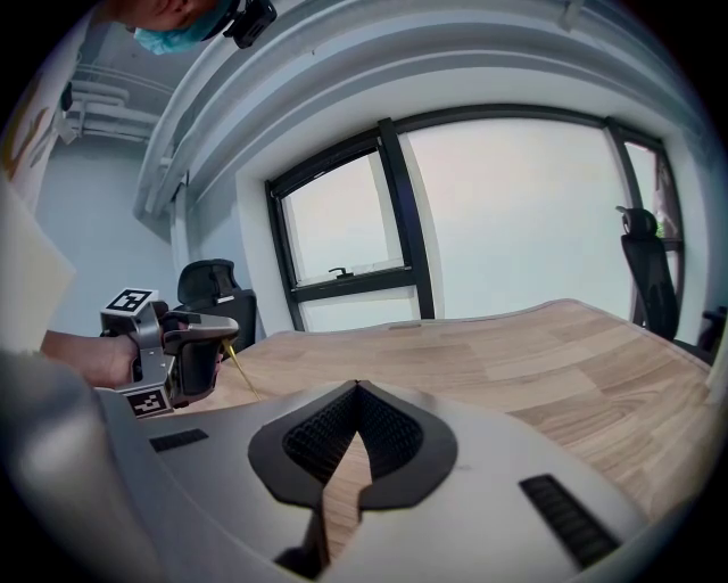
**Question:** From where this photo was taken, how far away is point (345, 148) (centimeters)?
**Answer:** 83.5 cm

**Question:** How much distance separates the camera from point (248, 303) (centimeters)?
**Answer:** 83.8 cm

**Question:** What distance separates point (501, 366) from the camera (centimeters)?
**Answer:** 27.7 cm

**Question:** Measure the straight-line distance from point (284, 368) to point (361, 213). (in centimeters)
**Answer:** 86.5 cm

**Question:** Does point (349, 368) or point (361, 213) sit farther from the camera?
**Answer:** point (361, 213)

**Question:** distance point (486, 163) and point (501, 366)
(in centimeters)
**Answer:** 97.2 cm

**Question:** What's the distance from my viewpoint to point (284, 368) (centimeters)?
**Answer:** 45.9 cm

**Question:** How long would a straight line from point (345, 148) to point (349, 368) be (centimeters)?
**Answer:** 112.1 cm

